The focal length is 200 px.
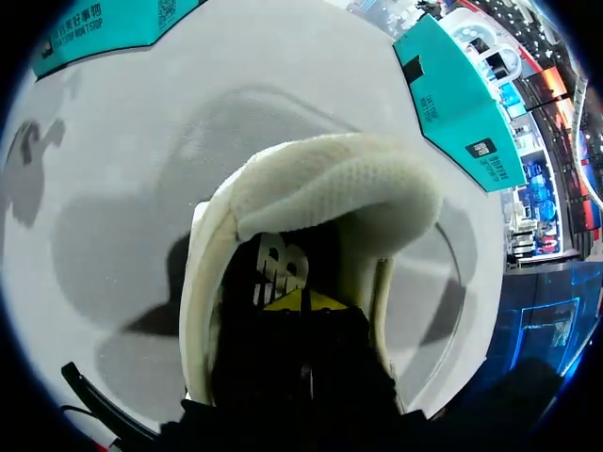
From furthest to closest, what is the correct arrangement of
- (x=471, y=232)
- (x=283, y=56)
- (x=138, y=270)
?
(x=471, y=232), (x=283, y=56), (x=138, y=270)

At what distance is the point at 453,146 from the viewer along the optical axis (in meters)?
0.25

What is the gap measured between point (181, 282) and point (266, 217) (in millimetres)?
103

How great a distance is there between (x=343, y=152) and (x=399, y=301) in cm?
19.6

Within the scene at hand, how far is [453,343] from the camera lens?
242mm

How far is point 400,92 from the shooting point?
259mm

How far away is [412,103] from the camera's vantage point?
0.27 m

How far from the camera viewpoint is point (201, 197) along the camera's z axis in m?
0.13

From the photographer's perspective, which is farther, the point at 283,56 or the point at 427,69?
the point at 427,69

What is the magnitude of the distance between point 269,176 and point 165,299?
12.4cm

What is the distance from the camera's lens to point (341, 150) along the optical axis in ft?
0.18

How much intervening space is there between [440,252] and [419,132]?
0.18 metres

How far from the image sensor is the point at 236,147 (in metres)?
0.14

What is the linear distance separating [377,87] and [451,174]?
0.20 metres

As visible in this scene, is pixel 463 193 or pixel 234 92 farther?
pixel 463 193

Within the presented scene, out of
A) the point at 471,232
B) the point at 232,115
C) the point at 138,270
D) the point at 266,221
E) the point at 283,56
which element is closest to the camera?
the point at 266,221

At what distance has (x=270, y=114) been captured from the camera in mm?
160

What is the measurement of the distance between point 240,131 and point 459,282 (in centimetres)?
38.3

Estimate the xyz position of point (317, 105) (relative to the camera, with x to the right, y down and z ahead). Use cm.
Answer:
(1.4, -11.4, 18.1)

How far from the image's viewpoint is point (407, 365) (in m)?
0.19

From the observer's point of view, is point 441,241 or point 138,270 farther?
point 441,241

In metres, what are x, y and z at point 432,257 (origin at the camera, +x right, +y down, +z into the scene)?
(0.172, 0.053, 0.222)

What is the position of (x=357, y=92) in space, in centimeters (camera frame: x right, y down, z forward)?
(6.8, -15.8, 21.1)
